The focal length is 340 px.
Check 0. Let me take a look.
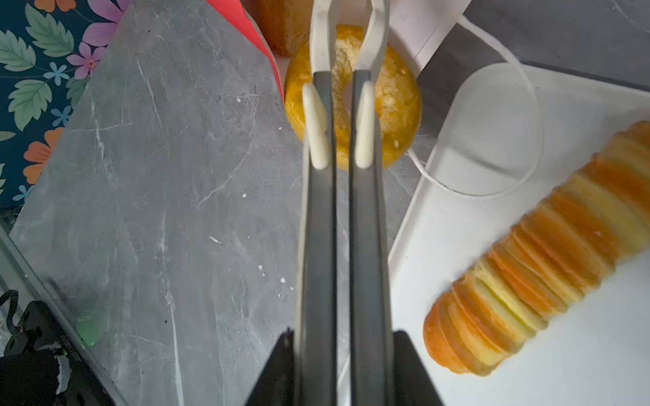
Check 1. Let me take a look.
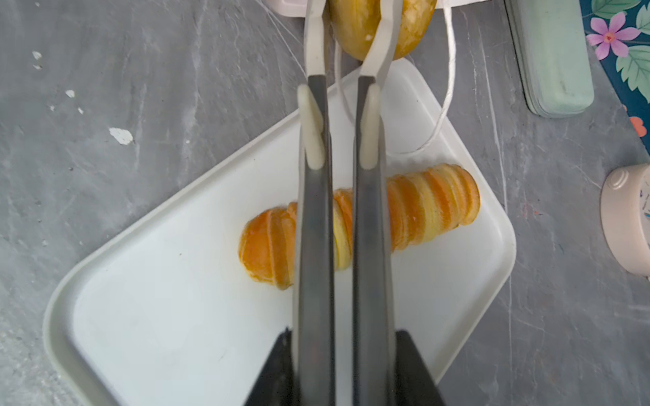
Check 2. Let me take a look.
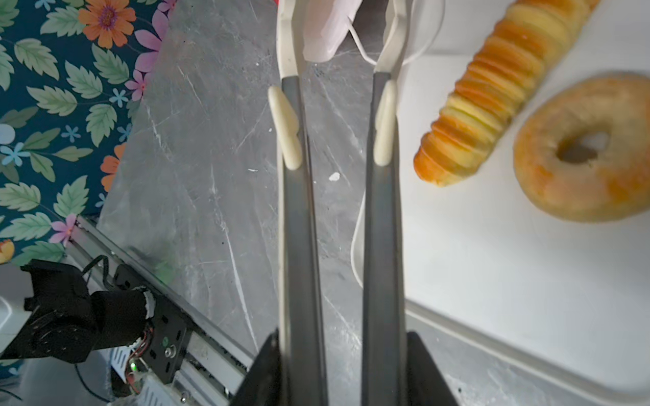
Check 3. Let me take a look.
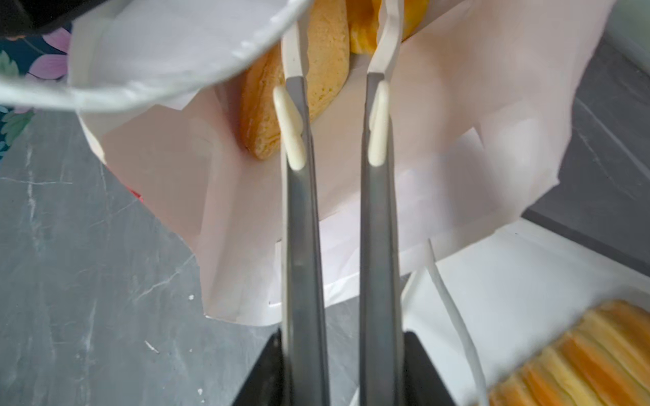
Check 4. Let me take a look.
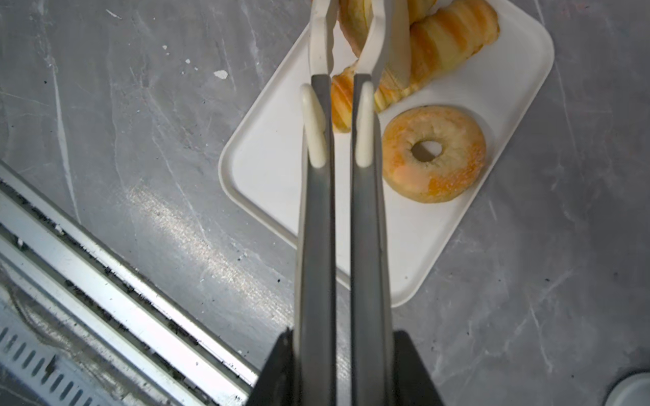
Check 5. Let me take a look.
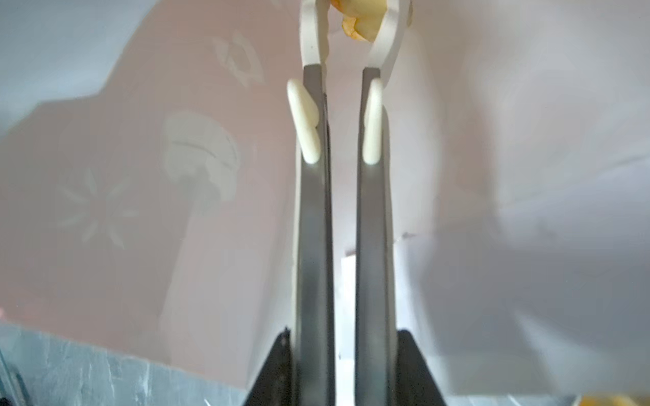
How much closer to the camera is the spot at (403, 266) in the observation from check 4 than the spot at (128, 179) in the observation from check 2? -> 11.0 in.
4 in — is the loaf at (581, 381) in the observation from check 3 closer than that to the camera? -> No.
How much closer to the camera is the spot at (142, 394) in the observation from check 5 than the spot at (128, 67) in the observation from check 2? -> 14.2 in.
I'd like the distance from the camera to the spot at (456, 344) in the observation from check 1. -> 11.6 in.
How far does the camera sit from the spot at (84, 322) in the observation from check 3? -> 14.4 in.
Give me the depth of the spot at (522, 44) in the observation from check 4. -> 12.7 in.
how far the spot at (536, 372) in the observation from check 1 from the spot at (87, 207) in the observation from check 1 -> 15.5 in.
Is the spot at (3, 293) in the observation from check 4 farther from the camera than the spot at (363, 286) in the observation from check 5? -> Yes.
